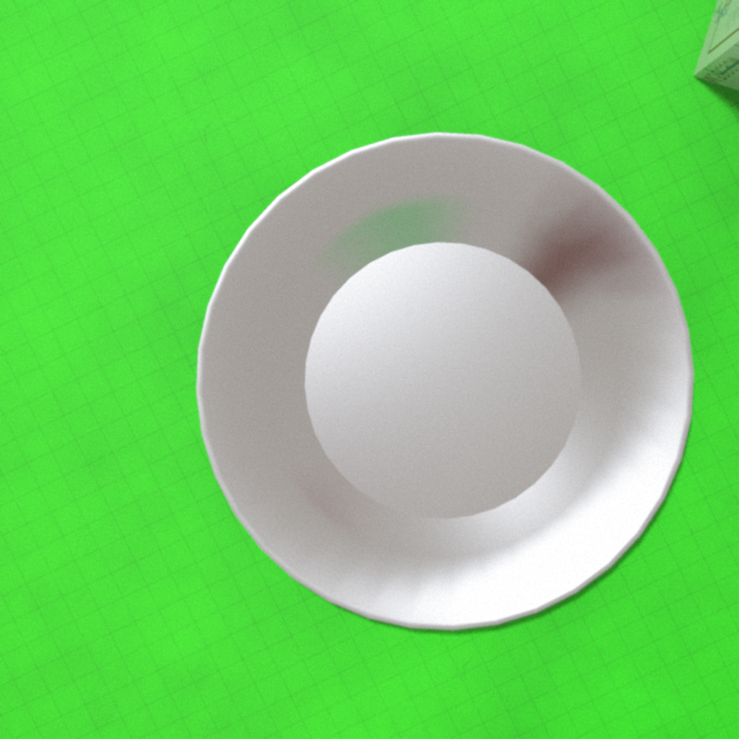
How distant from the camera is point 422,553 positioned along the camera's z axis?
64.9cm

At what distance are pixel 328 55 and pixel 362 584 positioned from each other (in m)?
0.231

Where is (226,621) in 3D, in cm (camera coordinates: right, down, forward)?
(-6.3, 11.2, 66.0)

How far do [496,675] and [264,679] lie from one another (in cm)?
10.3

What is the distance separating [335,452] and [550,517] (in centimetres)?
9.8

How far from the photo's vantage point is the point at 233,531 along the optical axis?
0.659 metres

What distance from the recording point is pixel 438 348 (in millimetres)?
652

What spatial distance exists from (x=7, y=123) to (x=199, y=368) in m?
0.139

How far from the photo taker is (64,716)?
0.661 metres

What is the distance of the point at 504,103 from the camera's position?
65.3 cm

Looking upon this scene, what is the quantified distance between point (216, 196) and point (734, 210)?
0.746 feet

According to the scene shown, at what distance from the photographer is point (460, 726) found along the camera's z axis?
2.169 ft

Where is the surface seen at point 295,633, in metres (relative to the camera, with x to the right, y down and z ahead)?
(-0.033, 0.117, 0.660)

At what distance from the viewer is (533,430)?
0.653 m

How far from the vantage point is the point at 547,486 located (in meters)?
0.652

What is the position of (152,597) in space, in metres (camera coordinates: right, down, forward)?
(-0.096, 0.101, 0.659)

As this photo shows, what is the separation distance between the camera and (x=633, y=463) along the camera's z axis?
641 mm

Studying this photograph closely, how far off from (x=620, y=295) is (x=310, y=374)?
0.454 ft
